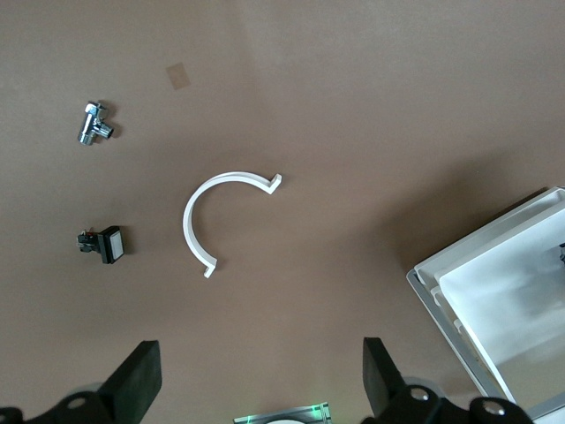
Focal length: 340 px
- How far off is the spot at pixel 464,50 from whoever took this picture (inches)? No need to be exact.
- 18 inches
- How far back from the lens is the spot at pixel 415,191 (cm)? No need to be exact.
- 52 centimeters
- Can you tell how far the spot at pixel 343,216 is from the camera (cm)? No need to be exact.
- 53 centimeters
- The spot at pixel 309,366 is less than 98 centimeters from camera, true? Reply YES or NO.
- YES
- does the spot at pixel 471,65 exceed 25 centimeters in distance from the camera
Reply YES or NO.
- YES
